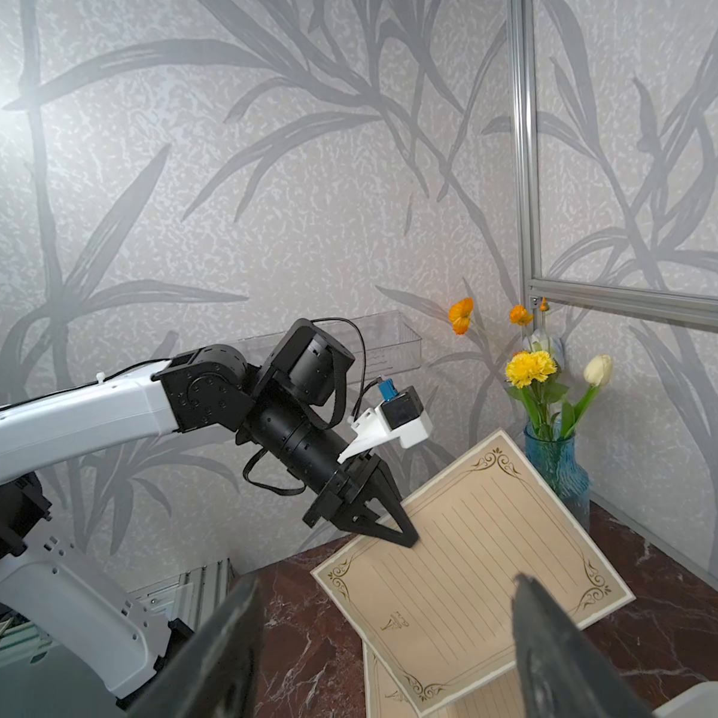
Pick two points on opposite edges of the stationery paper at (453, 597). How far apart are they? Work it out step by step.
Actual size ~ 24.4 cm
Opposite edges: (377, 655), (568, 511)
Apparent size = sqrt((568 - 377)**2 + (655 - 511)**2) = 239 px
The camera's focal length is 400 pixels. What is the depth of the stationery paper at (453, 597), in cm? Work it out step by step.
Depth = focal length * actual size / apparent size = 400 * 24.4 / 239 = 40.8 cm
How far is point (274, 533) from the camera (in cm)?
82.9
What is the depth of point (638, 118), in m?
0.582
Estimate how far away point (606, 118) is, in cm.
62.6
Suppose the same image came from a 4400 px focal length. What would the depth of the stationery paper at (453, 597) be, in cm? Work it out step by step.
Depth = focal length * actual size / apparent size = 4400 * 24.4 / 239 = 449.2 cm
